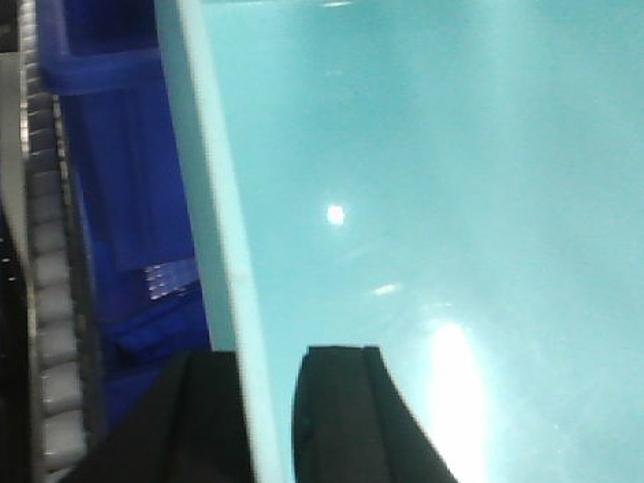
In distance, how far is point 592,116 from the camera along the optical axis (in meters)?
0.260

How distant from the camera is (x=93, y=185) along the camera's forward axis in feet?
1.545

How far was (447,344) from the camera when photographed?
0.225 m

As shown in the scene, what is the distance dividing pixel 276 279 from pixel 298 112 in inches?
2.33

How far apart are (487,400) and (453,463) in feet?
0.072

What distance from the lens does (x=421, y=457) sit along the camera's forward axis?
3.45 inches

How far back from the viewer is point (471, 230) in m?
0.235

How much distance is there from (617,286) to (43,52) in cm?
31.0

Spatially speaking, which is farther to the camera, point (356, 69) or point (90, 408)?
point (90, 408)

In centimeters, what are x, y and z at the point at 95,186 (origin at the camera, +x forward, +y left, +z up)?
(47.2, 16.3, 3.9)

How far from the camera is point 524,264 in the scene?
0.235 m

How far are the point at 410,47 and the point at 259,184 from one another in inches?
3.08

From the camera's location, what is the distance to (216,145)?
15.7 centimetres

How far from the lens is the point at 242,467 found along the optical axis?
8.9cm

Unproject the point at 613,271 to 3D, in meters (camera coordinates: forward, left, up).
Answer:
(0.241, -0.098, -0.010)

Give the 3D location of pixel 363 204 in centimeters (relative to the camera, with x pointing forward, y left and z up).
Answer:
(23.2, -1.4, 1.3)

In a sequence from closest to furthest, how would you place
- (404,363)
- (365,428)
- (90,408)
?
1. (365,428)
2. (404,363)
3. (90,408)

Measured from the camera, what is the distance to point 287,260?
0.752ft

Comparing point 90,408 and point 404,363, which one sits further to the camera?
point 90,408

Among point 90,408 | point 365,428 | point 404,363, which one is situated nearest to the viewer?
point 365,428

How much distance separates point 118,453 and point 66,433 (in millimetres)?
393

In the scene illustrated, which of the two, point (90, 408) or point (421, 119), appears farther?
point (90, 408)

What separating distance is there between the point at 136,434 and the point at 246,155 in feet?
0.508
